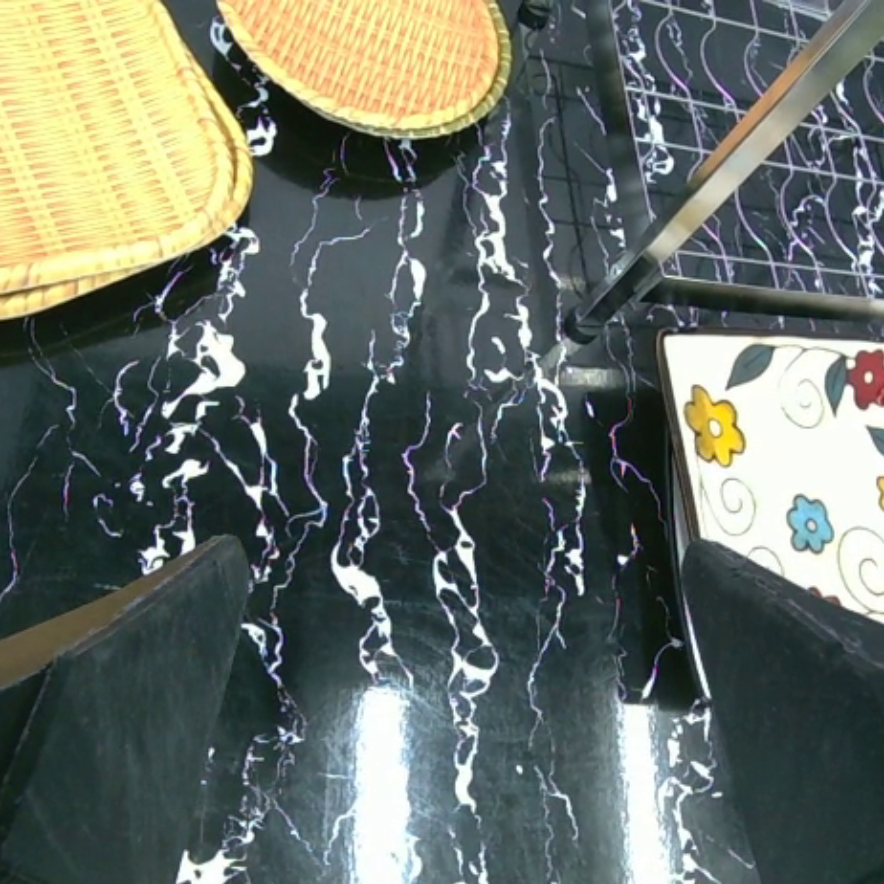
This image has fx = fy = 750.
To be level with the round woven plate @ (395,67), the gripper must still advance 410 mm.
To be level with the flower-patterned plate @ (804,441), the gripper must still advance 233 mm.
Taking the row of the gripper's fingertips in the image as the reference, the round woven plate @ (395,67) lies above it.
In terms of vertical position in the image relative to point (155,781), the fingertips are further up.
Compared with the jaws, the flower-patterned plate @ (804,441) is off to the right.
